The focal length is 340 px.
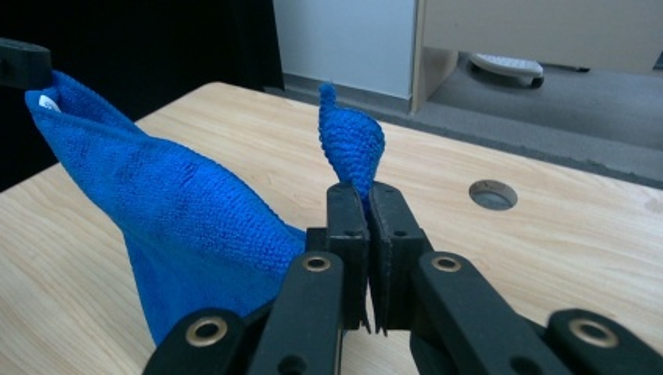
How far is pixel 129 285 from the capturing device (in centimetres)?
32.3

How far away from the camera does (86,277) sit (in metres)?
0.34

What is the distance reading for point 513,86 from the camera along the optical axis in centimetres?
173.5

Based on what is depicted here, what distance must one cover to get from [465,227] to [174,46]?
1.56 metres

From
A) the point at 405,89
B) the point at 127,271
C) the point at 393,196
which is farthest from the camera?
the point at 405,89

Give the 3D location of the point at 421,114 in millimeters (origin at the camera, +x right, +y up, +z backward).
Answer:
(430, 344, -1613)

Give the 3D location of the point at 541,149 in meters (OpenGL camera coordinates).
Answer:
(0.838, 0.151, -1.342)

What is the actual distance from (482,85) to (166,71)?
1552mm

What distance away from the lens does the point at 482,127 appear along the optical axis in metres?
1.49

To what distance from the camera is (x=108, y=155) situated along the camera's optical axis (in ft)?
0.49

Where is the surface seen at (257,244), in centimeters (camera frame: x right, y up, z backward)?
(-2.2, -1.7, -10.1)

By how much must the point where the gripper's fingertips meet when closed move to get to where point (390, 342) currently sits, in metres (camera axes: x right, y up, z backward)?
(0.037, -0.114, -0.149)

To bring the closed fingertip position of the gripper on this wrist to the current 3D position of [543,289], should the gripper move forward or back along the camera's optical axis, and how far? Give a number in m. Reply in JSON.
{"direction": "forward", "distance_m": 0.170}

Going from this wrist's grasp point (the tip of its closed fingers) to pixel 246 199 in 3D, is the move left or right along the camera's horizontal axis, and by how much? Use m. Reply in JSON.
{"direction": "left", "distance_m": 0.037}

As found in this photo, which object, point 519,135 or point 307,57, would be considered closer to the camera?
point 519,135

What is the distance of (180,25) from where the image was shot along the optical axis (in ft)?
4.86

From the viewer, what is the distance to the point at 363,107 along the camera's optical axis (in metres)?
1.71

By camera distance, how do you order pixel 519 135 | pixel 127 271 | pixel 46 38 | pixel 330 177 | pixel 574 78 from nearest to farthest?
1. pixel 127 271
2. pixel 330 177
3. pixel 46 38
4. pixel 519 135
5. pixel 574 78

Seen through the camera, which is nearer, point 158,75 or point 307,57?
point 158,75

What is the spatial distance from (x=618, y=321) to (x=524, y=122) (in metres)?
1.43

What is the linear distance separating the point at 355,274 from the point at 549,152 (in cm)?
151.6

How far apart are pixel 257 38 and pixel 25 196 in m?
1.31

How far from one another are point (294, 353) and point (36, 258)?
44.1cm

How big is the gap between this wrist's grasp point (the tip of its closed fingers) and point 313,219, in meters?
0.26

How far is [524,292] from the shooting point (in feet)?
0.93

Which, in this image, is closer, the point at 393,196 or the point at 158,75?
the point at 393,196

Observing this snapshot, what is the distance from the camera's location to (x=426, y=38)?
56.11 inches
